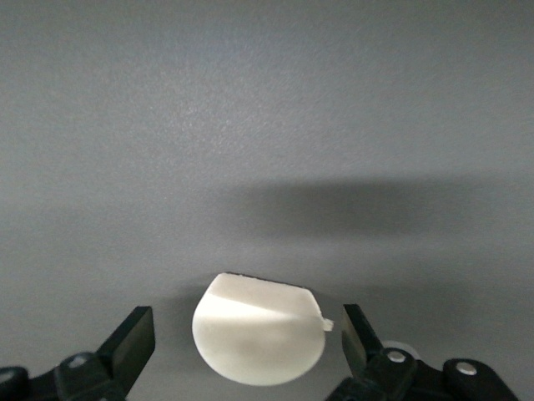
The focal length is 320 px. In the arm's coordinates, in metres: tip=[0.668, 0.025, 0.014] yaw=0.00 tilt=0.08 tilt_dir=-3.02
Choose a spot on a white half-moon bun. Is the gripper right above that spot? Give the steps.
White half-moon bun: at (258, 330)
Going straight down, the gripper lands at: (249, 326)
Gap right in the image ≈ 0.006 m
Gap up in the image ≈ 0.003 m
Image right, in the arm's axes = (cos(yaw), sin(yaw)) = (cos(0.00), sin(0.00)) = (1.000, 0.000)
Image up, in the arm's axes = (-sin(yaw), cos(yaw)) = (0.000, 1.000)
Move = gap right × image right + gap up × image up = 0.006 × (1.000, 0.000) + 0.003 × (0.000, 1.000) = (0.006, 0.003) m
New position = tip + move = (0.668, 0.025) + (0.006, 0.003) = (0.674, 0.028) m
Distance to move = √(0.006² + 0.003²) = 0.007 m
Lined up (within 0.02 m)? 0.007 < 0.02, so yes
